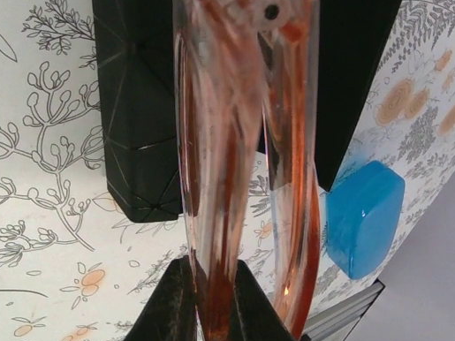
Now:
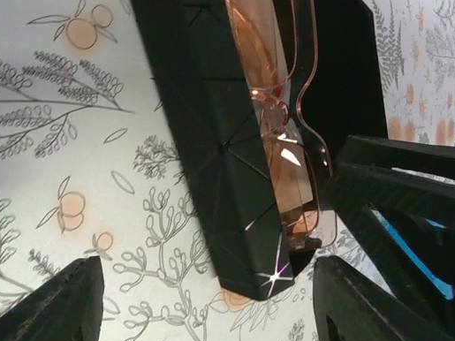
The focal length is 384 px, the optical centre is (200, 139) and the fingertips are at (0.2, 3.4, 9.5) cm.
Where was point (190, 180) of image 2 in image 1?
[100, 68]
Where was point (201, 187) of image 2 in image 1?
[107, 81]
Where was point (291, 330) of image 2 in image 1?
[184, 244]
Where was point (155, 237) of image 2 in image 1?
[37, 117]
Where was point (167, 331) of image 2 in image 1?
[32, 211]
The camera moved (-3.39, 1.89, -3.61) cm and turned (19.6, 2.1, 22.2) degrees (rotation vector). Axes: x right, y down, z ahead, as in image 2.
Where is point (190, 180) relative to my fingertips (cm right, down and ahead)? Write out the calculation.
In image 1: (100, 68)
Lens distortion: small
Corrected for the turn = (100, 68) rotated by (-19.6, -2.1, -22.2) degrees = (89, 245)
Disparity in x = 89 - 190 = -101 px
Pixels from centre = 89 - 200 = -111 px
Depth = (focal length * move right - pixels from centre * move ahead) / disparity = (384 * (-3.39) - (-111) * (-3.61)) / (-101) = (-1301.76 - 400.71) / (-101) = -1702.47 / (-101) = 16.9 cm
Right of the camera = (x - centre x) * depth / focal length = (190 - 200) * 16.9 / 384 = -0.4 cm
Down from the camera = (y - centre y) * depth / focal length = (180 - 139) * 16.9 / 384 = 1.8 cm
Offset = (right, down, depth) - fingertips = (-0.4, 1.8, 16.9) - (0.2, 3.4, 9.5) = (-0.6, -1.6, 7.4) cm
Between the fingers? no
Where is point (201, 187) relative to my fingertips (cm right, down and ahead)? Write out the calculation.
In image 1: (107, 81)
Lens distortion: small
Corrected for the turn = (107, 81) rotated by (-19.6, -2.1, -22.2) degrees = (100, 255)
Disparity in x = 100 - 201 = -101 px
Pixels from centre = 100 - 200 = -100 px
Depth = (focal length * move right - pixels from centre * move ahead) / disparity = (384 * (-3.39) - (-100) * (-3.61)) / (-101) = (-1301.76 - 361) / (-101) = -1662.76 / (-101) = 16.5 cm
Right of the camera = (x - centre x) * depth / focal length = (201 - 200) * 16.5 / 384 = 0.0 cm
Down from the camera = (y - centre y) * depth / focal length = (187 - 139) * 16.5 / 384 = 2.1 cm
Offset = (right, down, depth) - fingertips = (0.0, 2.1, 16.5) - (0.2, 3.4, 9.5) = (-0.2, -1.3, 7.0) cm
Between the fingers? no
